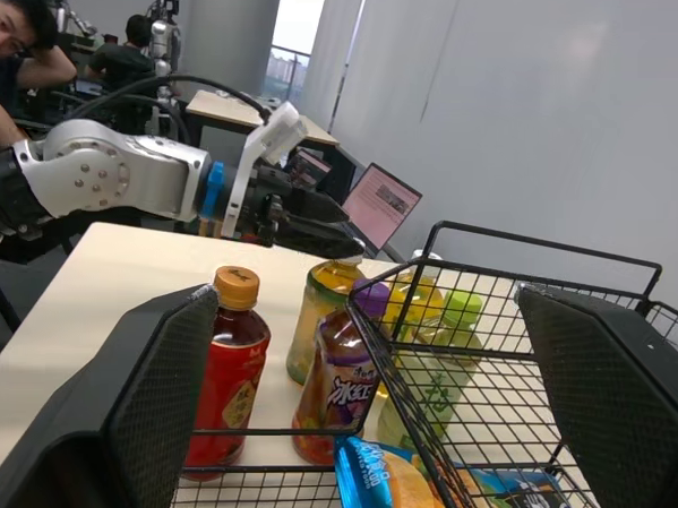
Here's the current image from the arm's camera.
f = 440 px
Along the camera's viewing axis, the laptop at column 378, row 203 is 117 centimeters out.
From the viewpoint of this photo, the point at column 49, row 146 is 29 centimeters away.
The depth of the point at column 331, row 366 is 31 centimeters.
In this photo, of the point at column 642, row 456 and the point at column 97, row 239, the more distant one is the point at column 97, row 239.
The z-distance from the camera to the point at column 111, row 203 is 32 centimeters.
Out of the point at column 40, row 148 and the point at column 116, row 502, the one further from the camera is the point at column 40, row 148.
